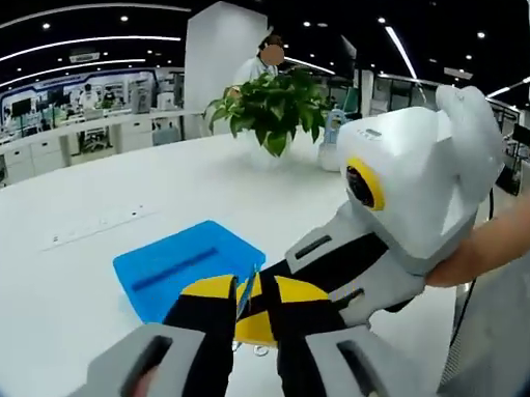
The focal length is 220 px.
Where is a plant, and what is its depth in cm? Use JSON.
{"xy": [271, 106], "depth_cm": 57.2}
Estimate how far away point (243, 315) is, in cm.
11.9
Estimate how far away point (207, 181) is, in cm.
60.5
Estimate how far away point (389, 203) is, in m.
0.073
